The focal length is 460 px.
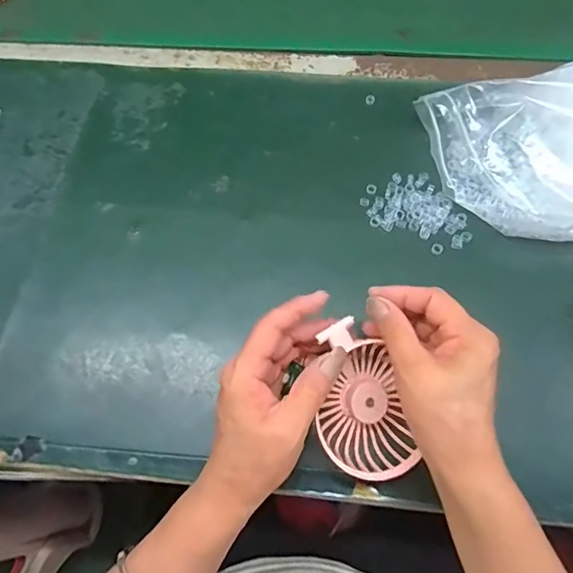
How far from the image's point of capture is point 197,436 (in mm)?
377

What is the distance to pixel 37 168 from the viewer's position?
463mm

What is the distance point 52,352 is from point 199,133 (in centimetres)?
24.1

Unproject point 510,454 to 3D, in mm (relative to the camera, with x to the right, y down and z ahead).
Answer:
(172, 124, 381)

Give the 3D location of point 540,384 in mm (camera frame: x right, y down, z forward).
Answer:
(205, 75, 390)

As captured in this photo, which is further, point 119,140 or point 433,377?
point 119,140

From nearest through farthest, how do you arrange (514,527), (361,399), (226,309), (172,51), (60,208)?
(514,527)
(361,399)
(226,309)
(60,208)
(172,51)

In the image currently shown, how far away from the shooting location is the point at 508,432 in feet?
1.28

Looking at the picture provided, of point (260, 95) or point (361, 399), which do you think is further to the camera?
point (260, 95)

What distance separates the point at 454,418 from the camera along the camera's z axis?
272 mm

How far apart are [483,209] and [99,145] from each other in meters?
0.39

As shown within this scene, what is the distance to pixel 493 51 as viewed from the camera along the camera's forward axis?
0.50 meters

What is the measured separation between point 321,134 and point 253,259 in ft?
0.51

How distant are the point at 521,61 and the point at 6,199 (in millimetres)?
571

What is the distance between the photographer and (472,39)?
1.668ft

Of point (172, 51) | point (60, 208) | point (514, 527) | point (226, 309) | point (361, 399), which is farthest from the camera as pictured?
point (172, 51)

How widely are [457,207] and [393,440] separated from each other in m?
0.21

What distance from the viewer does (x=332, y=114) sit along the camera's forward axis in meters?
0.47

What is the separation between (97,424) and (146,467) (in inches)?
1.99

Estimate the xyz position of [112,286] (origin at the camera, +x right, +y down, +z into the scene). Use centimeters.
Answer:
(-15.3, -0.4, 41.8)

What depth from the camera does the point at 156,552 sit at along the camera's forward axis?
0.32 meters

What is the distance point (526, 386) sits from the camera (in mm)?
394

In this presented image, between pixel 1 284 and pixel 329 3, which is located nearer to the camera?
pixel 1 284
